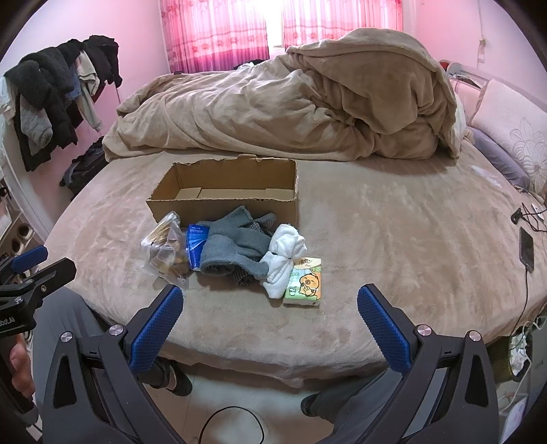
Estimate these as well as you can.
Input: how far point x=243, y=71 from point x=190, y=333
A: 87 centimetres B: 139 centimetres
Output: A
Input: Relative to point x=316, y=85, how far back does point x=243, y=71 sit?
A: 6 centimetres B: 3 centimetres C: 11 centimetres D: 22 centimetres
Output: D
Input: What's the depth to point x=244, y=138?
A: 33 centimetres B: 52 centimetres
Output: B
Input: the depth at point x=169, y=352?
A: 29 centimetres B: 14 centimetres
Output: A
